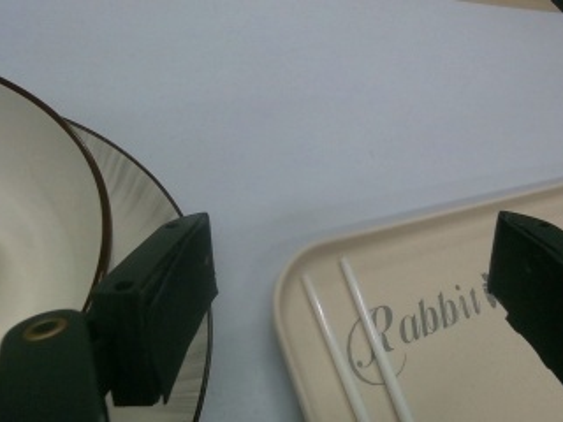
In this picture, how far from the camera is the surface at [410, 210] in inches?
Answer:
9 in
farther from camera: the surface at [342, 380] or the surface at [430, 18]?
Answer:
the surface at [430, 18]
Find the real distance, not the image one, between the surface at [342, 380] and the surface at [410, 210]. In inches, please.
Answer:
4 in
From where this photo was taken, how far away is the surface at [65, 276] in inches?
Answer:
6 in
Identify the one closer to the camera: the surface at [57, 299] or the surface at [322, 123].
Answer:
the surface at [57, 299]
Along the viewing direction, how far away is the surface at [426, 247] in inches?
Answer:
8 in
